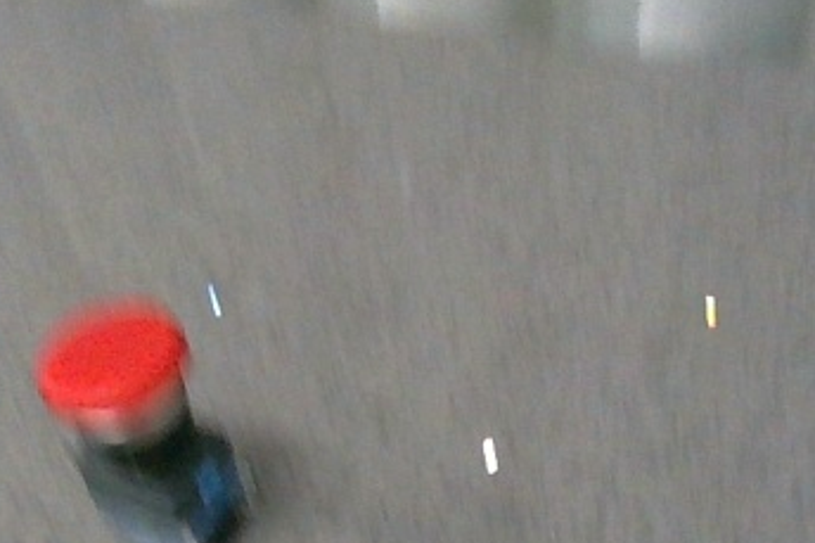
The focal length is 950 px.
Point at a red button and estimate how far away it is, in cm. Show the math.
Pixel: (112, 356)
Endpoints: (39, 359), (188, 359)
Size in the image = 188 − 39 = 149 px
True size ≈ 3.7 cm
Depth = focal length × true size ÷ size in the image = 950 × 3.7 ÷ 149 = 23.6 cm
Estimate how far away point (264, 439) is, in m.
0.311
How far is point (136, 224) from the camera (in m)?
0.399
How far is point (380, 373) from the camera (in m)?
0.326
